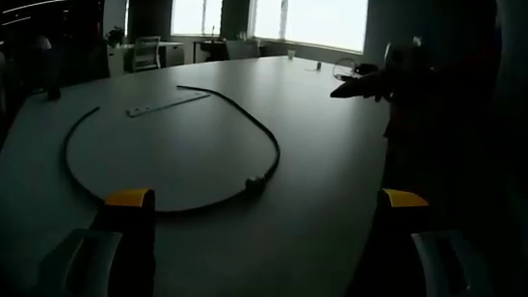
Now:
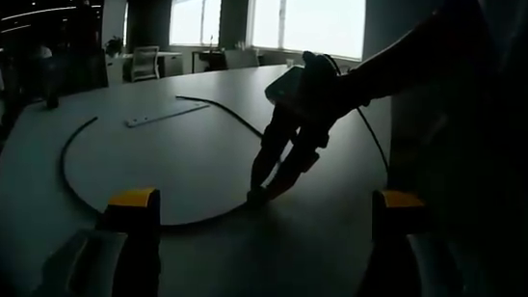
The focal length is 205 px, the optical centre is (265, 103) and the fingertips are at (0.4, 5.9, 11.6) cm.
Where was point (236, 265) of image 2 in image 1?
[231, 253]
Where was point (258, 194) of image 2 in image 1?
[256, 183]
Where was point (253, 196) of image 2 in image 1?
[251, 184]
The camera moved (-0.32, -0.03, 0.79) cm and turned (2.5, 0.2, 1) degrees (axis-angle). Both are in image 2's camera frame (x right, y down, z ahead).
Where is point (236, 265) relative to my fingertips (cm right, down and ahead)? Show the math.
In image 1: (231, 253)
Lens distortion: too large to triangulate
Depth by eye ~ 16.6 cm
Right of the camera ~ -3.1 cm
Down from the camera ~ 17.2 cm
From the fingertips = (right, down, depth) - fingertips = (-3.1, 17.2, 16.6) - (0.4, 5.9, 11.6) = (-3.5, 11.3, 5.0) cm
Between the fingers? no
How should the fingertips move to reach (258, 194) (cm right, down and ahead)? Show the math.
In image 1: (256, 183)
Lens distortion: small
Corrected for the turn = (256, 183) rotated by (-2.5, -0.2, -1) degrees = (257, 194)
Disparity in x = 257 - 258 = -1 px, too small to triangulate
Depth by eye ~ 26.2 cm
Right of the camera ~ -0.9 cm
Down from the camera ~ 12.4 cm
From the fingertips = (right, down, depth) - fingertips = (-0.9, 12.4, 26.2) - (0.4, 5.9, 11.6) = (-1.3, 6.5, 14.6) cm
Between the fingers? no
